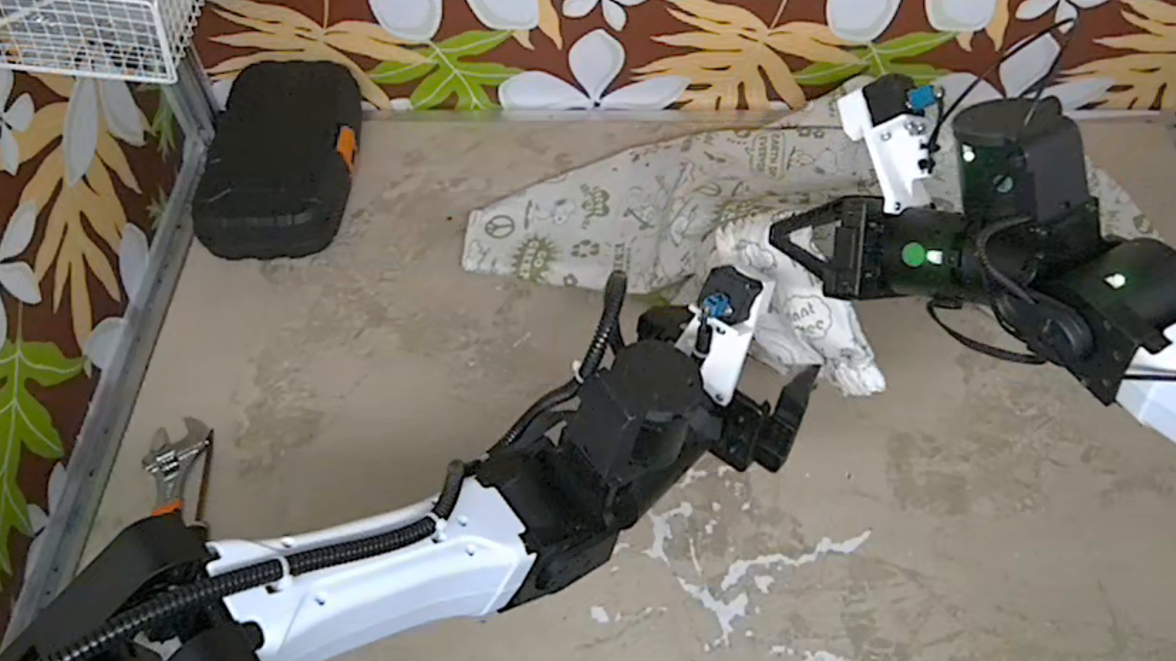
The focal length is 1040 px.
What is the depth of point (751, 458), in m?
0.727
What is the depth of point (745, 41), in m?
1.187
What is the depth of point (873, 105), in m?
0.691
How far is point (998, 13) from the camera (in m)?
1.163
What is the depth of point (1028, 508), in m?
0.931
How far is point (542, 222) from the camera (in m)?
1.118
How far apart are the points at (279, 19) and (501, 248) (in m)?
0.369
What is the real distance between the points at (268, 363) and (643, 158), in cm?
44.0
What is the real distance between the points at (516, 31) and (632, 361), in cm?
65.9
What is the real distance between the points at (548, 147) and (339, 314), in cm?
30.9
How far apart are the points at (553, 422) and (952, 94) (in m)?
0.697
